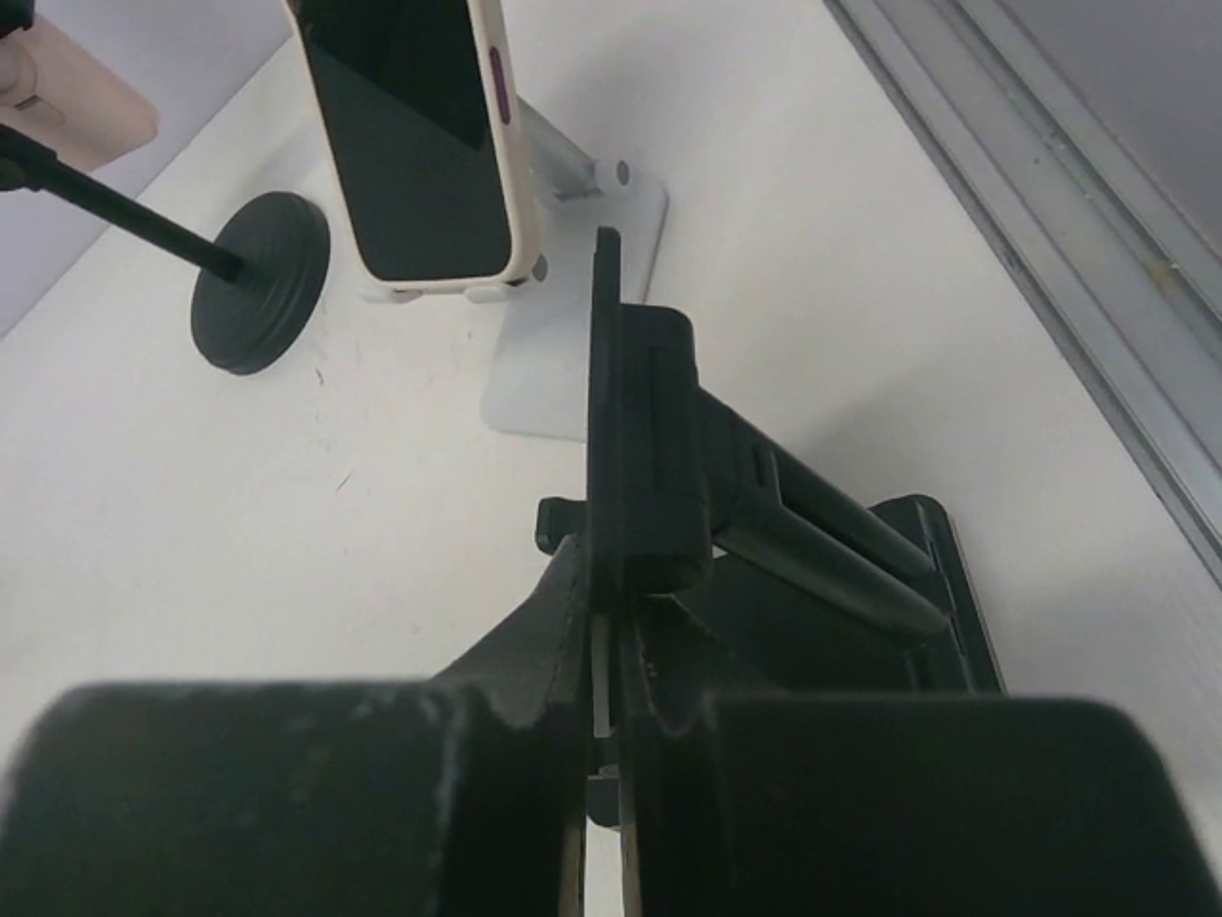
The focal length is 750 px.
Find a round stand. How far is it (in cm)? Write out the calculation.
Pixel: (249, 319)
Edges: (223, 367), (300, 197)
Size in the image = √((300 − 223)² + (367 − 197)²) = 187 px
Real size ≈ 10.9 cm
Distance = focal length × real size ÷ size in the image = 750 × 10.9 ÷ 187 = 43.7 cm
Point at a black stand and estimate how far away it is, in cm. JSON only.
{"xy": [264, 266], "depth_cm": 42.4}
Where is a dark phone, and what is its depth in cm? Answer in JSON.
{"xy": [392, 62], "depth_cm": 21.5}
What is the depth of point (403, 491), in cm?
33.8
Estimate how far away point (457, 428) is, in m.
0.331
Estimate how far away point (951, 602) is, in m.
0.198
